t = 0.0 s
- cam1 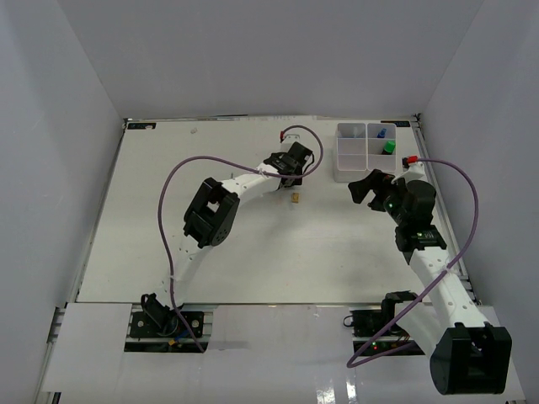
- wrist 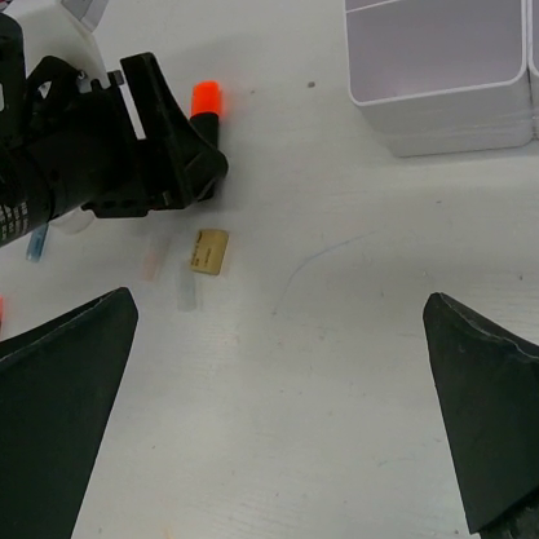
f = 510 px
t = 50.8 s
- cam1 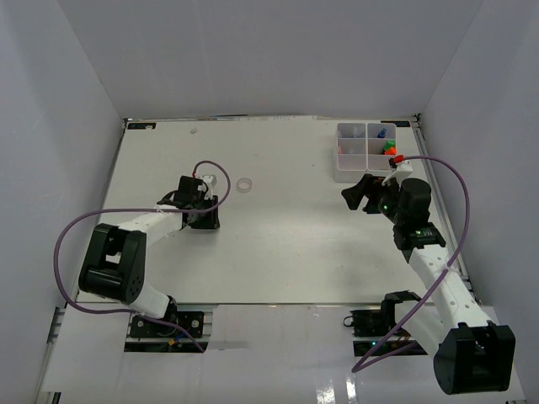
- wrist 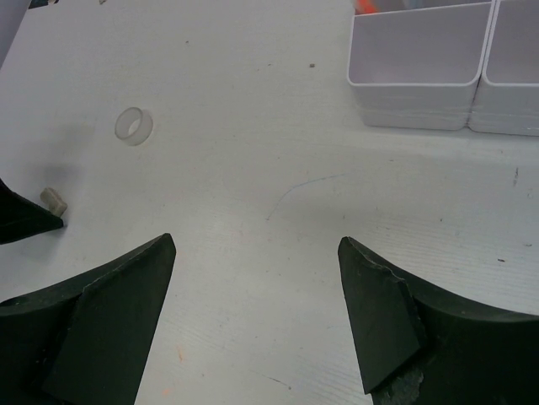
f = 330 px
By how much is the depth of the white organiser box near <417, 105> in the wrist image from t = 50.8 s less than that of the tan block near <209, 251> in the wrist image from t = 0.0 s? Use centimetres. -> 11.4 centimeters
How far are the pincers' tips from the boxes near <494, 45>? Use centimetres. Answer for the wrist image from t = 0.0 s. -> roughly 22.4 centimeters
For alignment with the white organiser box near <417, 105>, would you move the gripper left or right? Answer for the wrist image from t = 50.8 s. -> right
